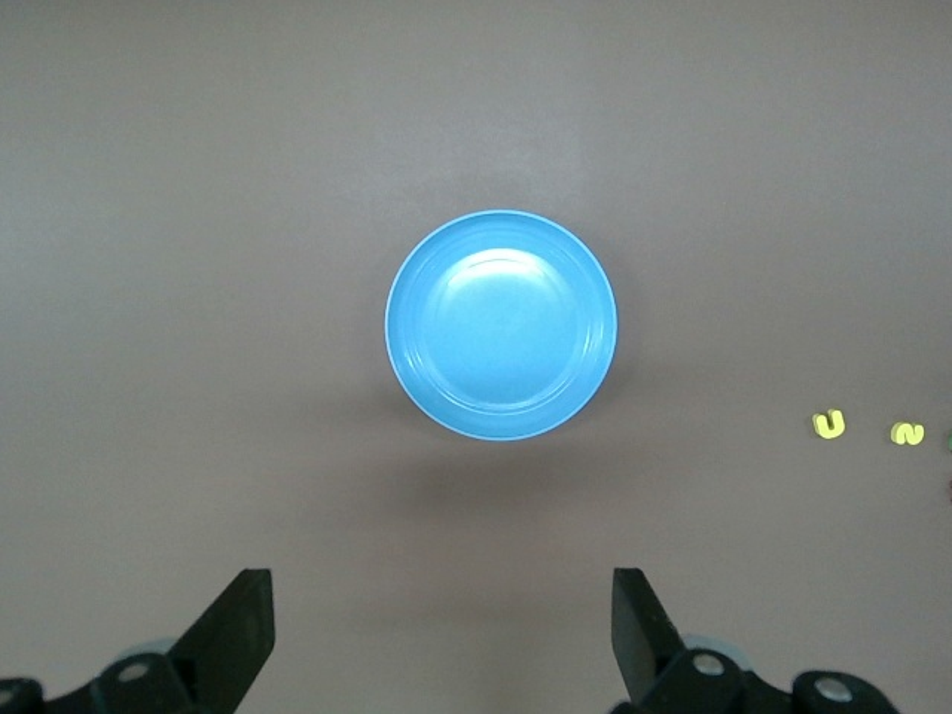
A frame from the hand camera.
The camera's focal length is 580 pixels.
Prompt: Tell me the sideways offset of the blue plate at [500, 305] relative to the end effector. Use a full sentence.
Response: The lateral shift required before the jaws line up with the blue plate at [500, 305] is 1.1 in to the right.

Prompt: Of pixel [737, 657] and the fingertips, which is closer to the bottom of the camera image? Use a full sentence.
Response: Pixel [737, 657] is closer to the bottom edge than the fingertips.

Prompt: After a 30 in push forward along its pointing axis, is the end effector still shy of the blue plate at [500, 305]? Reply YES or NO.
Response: NO

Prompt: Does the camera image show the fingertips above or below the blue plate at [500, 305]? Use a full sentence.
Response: In the camera image, the fingertips are below the blue plate at [500, 305].

